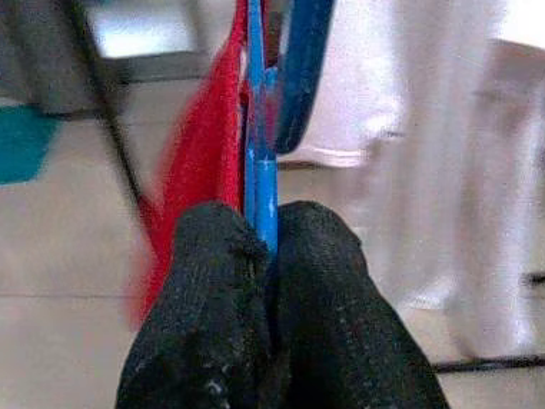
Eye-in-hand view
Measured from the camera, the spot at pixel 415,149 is 0.520 meters away.
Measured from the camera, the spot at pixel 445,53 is 0.438 meters away.
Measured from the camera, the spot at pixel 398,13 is 0.417 meters away.
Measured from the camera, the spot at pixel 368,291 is 0.074 meters away.
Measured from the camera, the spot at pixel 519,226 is 0.561 meters away.
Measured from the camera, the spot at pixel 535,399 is 0.831 meters away.
